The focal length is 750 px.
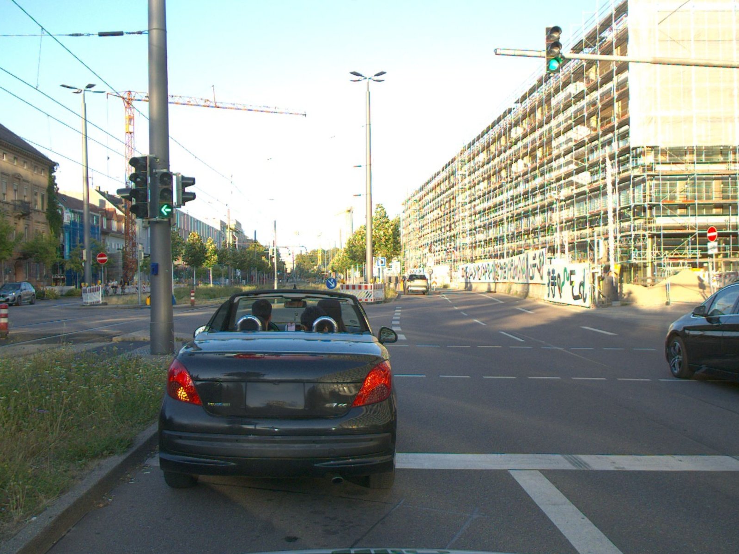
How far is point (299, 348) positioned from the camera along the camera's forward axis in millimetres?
4894

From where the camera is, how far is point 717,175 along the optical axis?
55.9 meters

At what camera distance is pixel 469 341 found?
1792 centimetres

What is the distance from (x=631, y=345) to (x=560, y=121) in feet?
179

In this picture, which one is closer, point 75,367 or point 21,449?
point 21,449

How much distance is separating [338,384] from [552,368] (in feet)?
28.0

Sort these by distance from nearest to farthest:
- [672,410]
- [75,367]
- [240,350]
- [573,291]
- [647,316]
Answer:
1. [240,350]
2. [75,367]
3. [672,410]
4. [647,316]
5. [573,291]

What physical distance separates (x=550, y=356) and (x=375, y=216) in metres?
32.5

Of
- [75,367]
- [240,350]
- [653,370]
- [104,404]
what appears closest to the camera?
[240,350]

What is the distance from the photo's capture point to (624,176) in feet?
181

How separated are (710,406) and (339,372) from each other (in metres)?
6.09

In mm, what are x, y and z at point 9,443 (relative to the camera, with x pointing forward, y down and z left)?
(5314, 1145, 2589)

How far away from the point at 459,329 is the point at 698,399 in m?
12.0

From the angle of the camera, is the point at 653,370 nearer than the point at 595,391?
No

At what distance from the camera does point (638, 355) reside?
15400 millimetres

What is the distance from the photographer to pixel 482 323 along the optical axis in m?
25.0

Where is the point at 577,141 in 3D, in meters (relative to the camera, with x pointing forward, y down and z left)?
(70.29, -12.09, -19.49)

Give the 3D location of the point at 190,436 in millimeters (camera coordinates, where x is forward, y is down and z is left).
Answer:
(4956, 1019, 1199)

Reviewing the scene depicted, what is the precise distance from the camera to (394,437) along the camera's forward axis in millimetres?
4906

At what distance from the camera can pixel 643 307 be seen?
34578mm

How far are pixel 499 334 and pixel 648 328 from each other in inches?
240

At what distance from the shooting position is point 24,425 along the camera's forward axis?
20.9ft

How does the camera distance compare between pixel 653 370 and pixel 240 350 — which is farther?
pixel 653 370
